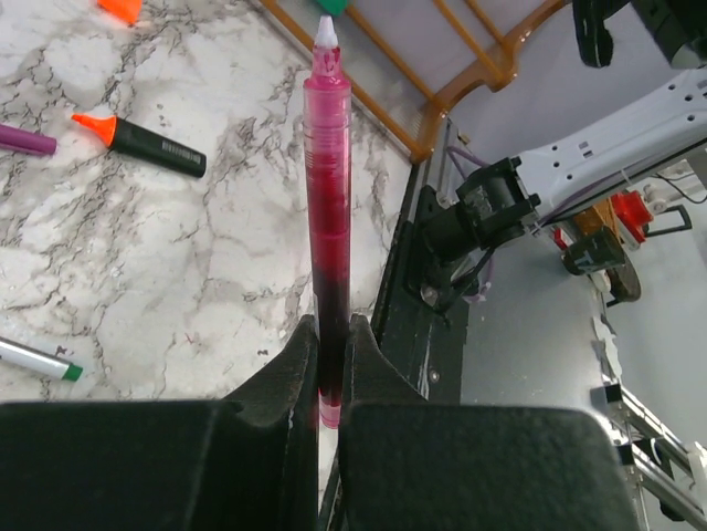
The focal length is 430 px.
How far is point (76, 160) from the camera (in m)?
0.308
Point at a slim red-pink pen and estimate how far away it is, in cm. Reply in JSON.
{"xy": [327, 89], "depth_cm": 8.0}
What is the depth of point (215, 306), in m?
0.335
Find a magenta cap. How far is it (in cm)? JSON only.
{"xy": [42, 144], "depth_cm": 28.8}
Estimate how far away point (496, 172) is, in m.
0.471
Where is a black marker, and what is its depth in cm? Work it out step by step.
Location: (124, 137)
Opposite edges: (134, 156), (144, 128)
Span in pixels = sqrt((144 - 134)^2 + (156 - 128)^2) = 30 px
Physical span: about 2.4 cm
Depth = focal length * physical span / span in pixels = 430 * 2.4 / 30 = 34.4 cm
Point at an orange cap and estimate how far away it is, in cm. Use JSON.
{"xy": [104, 126], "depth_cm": 31.7}
